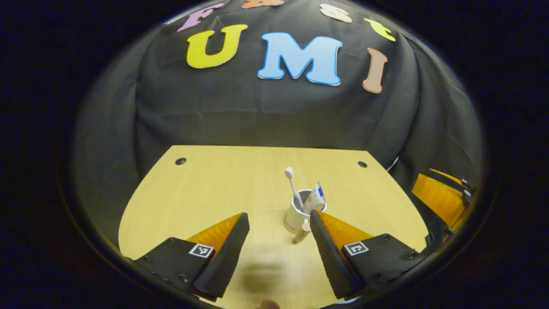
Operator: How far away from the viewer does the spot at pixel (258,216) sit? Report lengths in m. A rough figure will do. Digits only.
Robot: 0.37
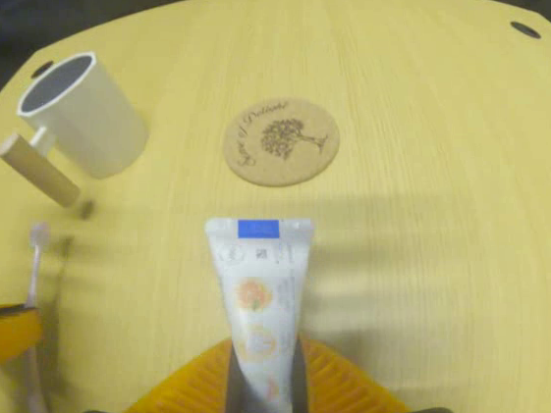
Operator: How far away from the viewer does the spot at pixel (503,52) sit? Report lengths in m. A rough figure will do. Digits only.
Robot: 0.28
